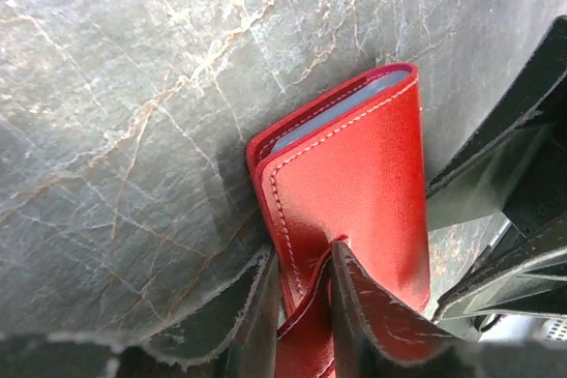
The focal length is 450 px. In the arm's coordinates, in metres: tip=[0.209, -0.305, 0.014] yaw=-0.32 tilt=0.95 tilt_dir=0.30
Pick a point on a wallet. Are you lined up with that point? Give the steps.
Wallet: at (335, 160)
Going straight down, the gripper lands at: (302, 253)
Error right in the picture ≈ 0.008 m
Error up in the picture ≈ 0.032 m
Picture right, in the arm's axes = (cos(yaw), sin(yaw)) = (cos(-0.32), sin(-0.32)) = (0.949, -0.315)
Picture up, in the arm's axes = (-sin(yaw), cos(yaw)) = (0.315, 0.949)
Move = error right · picture right + error up · picture up = 0.008 · (0.949, -0.315) + 0.032 · (0.315, 0.949) = (0.018, 0.028) m
New position = tip + move = (0.209, -0.305) + (0.018, 0.028) = (0.227, -0.277) m
Distance to move = √(0.018² + 0.028²) = 0.033 m
Lined up (within 0.02 m)? 0.033 ≥ 0.02, so no
